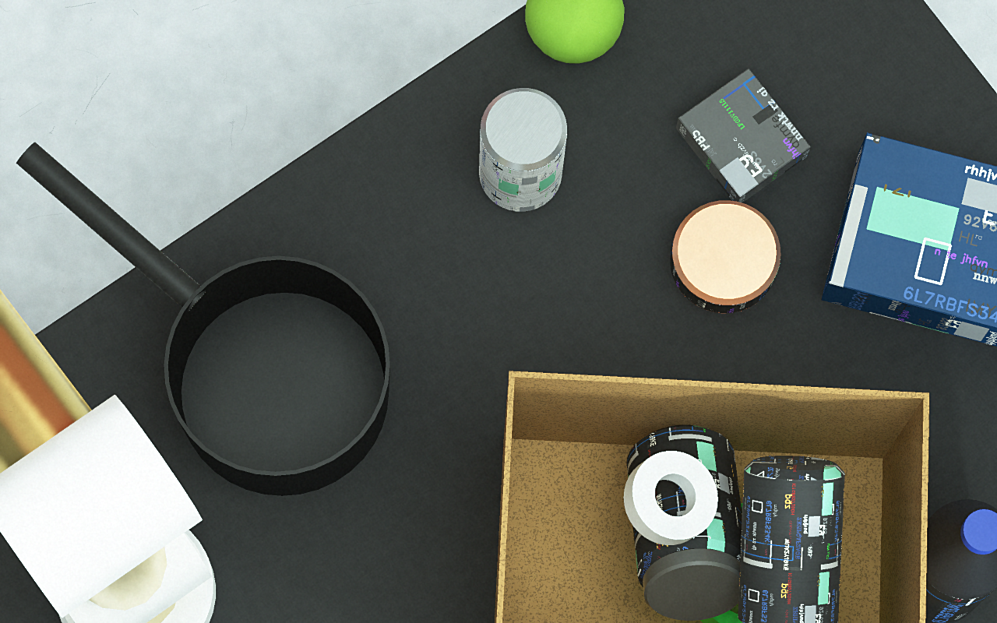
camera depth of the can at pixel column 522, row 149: 2.37 metres
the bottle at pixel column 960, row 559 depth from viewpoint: 2.24 metres
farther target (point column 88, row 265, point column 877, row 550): Point column 88, row 265
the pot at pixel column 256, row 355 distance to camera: 2.45 metres
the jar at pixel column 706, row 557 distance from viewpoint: 2.27 metres
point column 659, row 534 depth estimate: 2.25 metres
